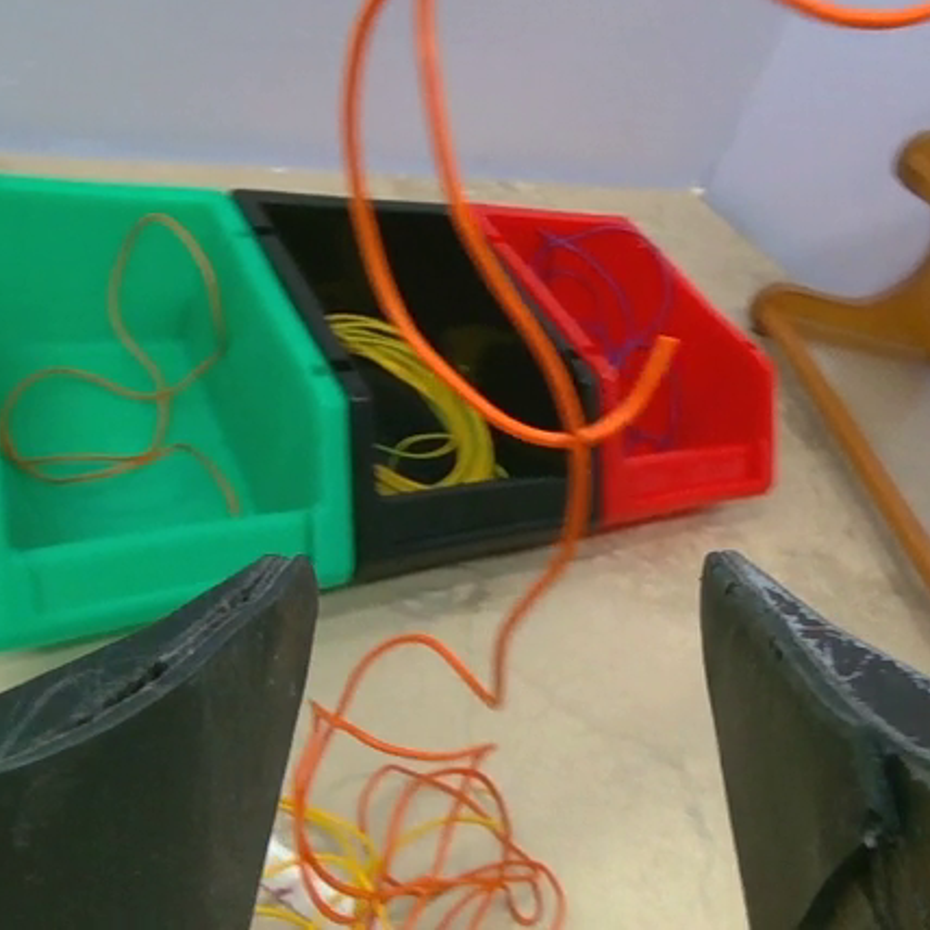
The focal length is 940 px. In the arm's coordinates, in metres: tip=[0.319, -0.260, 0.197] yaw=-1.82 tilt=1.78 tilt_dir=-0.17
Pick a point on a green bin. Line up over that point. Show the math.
Green bin: pixel (268, 431)
Spot straight below the gripper: below the image
Gap right in the image ≈ -0.060 m
Gap up in the image ≈ 0.187 m
Image right, in the arm's axes = (cos(yaw), sin(yaw)) = (cos(-1.82), sin(-1.82)) = (-0.247, -0.969)
Image up, in the arm's axes = (-sin(yaw), cos(yaw)) = (0.969, -0.247)
Move = gap right · image right + gap up · image up = -0.060 · (-0.247, -0.969) + 0.187 · (0.969, -0.247) = (0.196, 0.012) m
New position = tip + move = (0.319, -0.260) + (0.196, 0.012) = (0.515, -0.248) m
Length of the move = √(0.196² + 0.012²) = 0.196 m
Already lined up (within 0.02 m)? 0.196 ≥ 0.02, so no
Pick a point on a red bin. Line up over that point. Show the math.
Red bin: pixel (705, 463)
Spot straight below the gripper: below the image
Gap right in the image ≈ 0.139 m
Gap up in the image ≈ 0.257 m
Image right, in the arm's axes = (cos(yaw), sin(yaw)) = (cos(-1.82), sin(-1.82)) = (-0.247, -0.969)
Image up, in the arm's axes = (-sin(yaw), cos(yaw)) = (0.969, -0.247)
Move = gap right · image right + gap up · image up = 0.139 · (-0.247, -0.969) + 0.257 · (0.969, -0.247) = (0.215, -0.198) m
New position = tip + move = (0.319, -0.260) + (0.215, -0.198) = (0.534, -0.458) m
Length of the move = √(0.215² + (-0.198)²) = 0.292 m
Already lined up (within 0.02 m)? 0.292 ≥ 0.02, so no
